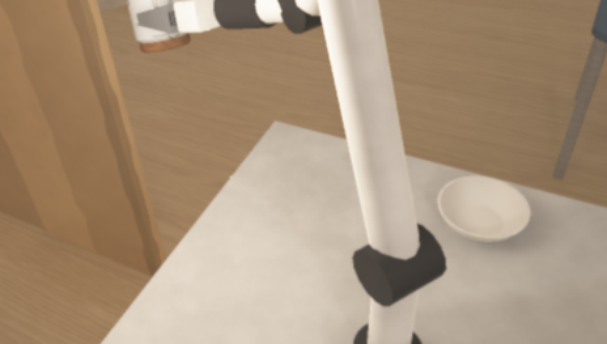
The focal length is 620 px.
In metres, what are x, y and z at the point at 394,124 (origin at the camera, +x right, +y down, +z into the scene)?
(0.073, -0.039, 0.522)

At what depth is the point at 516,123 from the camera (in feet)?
6.510

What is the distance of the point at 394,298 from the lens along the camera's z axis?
570 millimetres

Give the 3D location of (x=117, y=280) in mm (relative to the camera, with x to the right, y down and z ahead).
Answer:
(-485, 283, 1561)

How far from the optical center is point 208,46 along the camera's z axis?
93.90 inches

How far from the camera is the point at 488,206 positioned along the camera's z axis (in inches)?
35.07

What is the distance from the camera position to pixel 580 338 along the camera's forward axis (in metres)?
0.748

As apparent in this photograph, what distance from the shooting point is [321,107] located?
2072 millimetres

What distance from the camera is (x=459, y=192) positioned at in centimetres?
89.3

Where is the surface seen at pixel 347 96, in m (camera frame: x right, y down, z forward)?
(0.034, -0.062, 0.508)

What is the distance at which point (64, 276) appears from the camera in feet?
5.154

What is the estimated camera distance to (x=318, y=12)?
66.7cm
